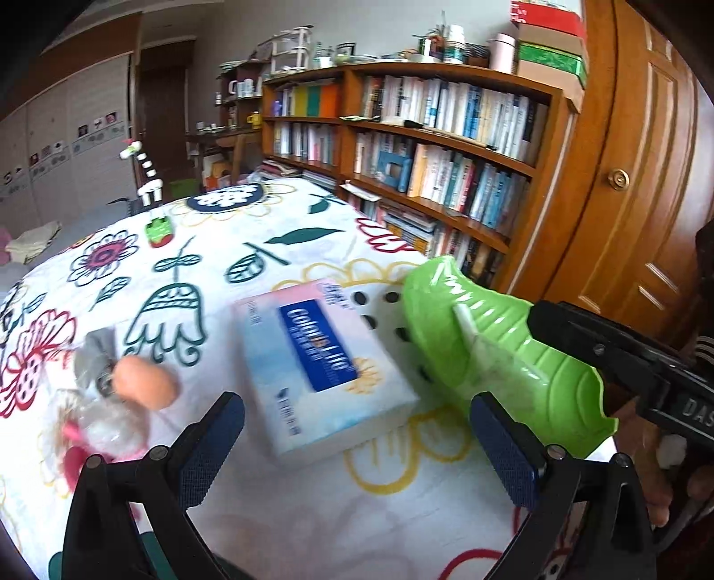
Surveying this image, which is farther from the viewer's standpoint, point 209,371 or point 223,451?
point 209,371

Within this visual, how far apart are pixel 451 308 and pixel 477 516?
0.661ft

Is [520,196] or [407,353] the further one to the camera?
[520,196]

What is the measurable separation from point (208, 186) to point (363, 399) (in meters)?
2.890

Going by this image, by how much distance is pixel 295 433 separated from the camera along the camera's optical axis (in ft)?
0.430

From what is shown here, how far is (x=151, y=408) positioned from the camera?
155 millimetres

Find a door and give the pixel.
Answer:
(638, 178)

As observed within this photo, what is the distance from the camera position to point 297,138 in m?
1.320

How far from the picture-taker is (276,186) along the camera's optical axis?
500 mm

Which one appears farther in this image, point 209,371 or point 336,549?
point 209,371

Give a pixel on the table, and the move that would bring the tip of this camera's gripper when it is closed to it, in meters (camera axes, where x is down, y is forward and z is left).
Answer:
(276,231), offset (-0.152, 0.237, 0.117)

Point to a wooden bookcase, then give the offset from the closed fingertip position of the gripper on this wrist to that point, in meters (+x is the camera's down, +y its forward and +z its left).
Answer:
[446, 147], offset (-0.601, 0.647, -0.298)

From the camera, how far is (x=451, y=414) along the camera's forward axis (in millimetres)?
202

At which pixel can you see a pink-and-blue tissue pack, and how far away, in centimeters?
(326,361), 16.4 centimeters

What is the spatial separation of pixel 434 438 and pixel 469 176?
0.867 meters

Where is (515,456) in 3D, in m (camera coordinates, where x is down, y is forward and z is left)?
(0.044, 0.068, -0.049)

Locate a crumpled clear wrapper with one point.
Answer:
(104, 425)

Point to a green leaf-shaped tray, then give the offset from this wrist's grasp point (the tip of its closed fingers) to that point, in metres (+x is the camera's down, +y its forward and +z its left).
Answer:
(504, 357), offset (0.006, 0.108, -0.140)

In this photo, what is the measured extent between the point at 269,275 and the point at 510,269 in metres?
0.754

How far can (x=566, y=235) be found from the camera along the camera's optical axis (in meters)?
0.720

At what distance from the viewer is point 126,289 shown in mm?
247

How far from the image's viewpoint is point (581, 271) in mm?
718

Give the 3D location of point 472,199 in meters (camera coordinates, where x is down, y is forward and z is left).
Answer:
(-0.388, 0.817, -0.382)
